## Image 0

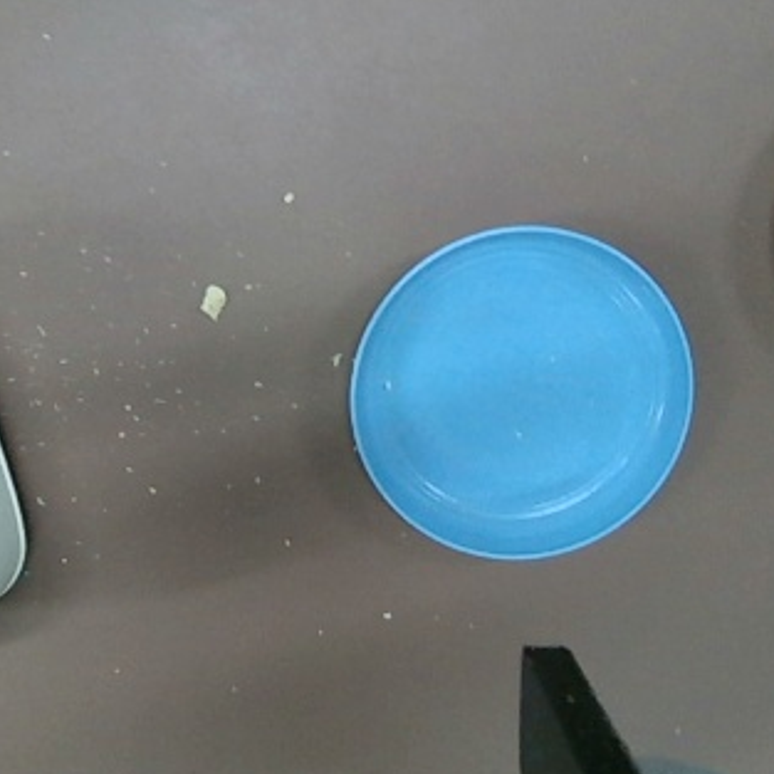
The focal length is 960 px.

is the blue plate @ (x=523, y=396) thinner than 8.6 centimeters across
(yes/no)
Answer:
no
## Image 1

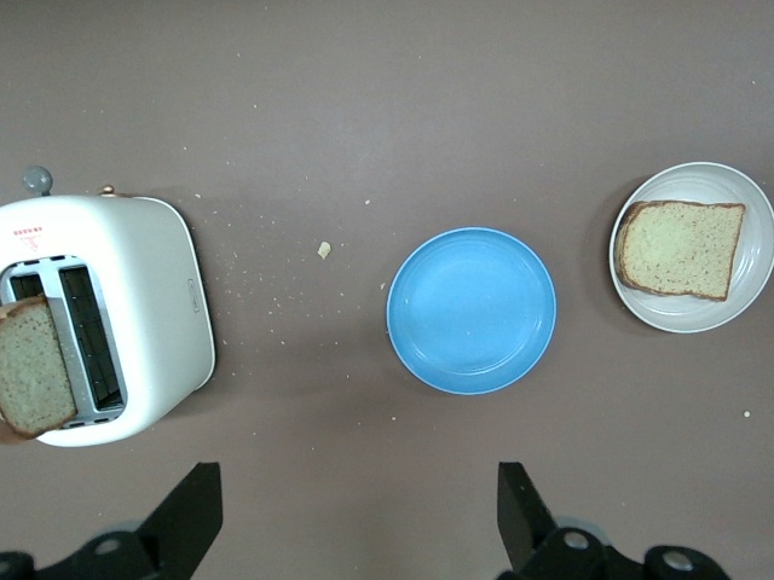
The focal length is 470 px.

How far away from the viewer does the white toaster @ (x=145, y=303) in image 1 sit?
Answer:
about 41.7 centimeters
